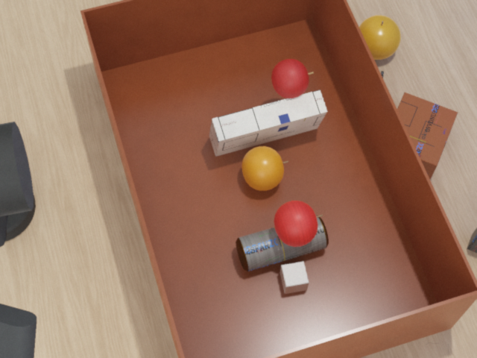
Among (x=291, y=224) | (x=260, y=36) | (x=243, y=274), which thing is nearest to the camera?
(x=291, y=224)

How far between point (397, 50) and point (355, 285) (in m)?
0.445

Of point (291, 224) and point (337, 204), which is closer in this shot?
point (291, 224)

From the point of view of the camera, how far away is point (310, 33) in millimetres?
1478

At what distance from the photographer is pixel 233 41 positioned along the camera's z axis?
146.8cm

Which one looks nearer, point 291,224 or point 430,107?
point 291,224

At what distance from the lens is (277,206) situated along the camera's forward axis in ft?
4.359

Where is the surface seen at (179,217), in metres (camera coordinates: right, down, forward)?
(-0.092, 0.061, 1.318)

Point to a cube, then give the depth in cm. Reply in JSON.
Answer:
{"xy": [294, 277], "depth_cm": 124.0}

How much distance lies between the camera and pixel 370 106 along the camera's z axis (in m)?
1.314

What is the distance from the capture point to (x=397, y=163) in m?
1.265

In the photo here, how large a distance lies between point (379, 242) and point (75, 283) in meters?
0.473

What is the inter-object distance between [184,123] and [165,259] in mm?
242

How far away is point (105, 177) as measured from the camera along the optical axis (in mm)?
1350

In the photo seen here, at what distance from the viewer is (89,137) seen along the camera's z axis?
138.3 cm

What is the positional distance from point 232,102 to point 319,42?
0.196 metres

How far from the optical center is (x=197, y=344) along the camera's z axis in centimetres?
122.9

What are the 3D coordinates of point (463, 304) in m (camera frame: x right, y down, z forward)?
(0.304, 0.169, 1.127)
